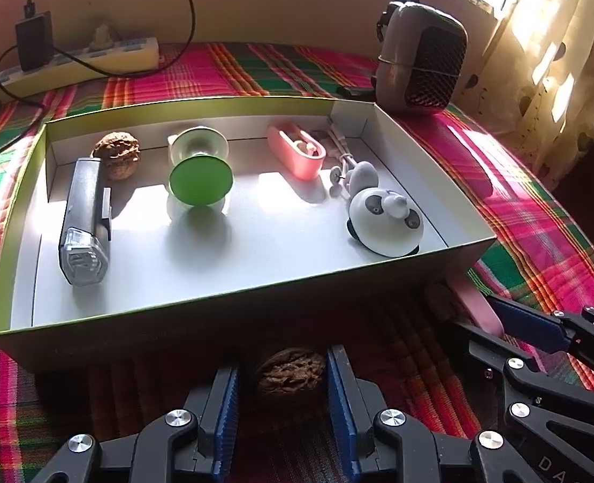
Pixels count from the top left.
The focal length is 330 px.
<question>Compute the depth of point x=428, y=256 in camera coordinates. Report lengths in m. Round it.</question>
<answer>0.14 metres</answer>
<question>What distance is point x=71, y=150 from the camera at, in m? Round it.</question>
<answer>0.17 metres</answer>
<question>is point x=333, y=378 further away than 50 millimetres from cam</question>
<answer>yes</answer>
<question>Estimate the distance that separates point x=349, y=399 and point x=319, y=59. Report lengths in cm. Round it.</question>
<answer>48 centimetres</answer>
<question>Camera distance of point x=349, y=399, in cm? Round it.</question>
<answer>8 centimetres</answer>
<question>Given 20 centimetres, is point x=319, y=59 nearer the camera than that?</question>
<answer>no</answer>
